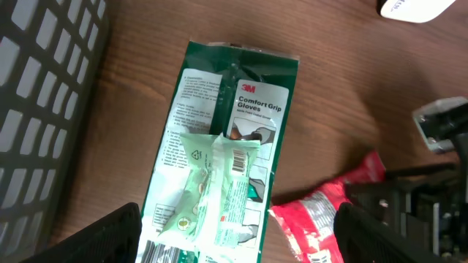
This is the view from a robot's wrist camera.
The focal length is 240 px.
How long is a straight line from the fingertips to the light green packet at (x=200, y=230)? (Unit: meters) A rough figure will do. 0.14 m
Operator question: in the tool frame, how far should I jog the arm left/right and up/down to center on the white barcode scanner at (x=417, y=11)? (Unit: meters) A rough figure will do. right: 0.26 m, then up: 0.08 m
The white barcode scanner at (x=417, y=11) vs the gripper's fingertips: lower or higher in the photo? higher
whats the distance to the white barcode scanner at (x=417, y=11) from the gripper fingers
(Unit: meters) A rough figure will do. 0.41 m
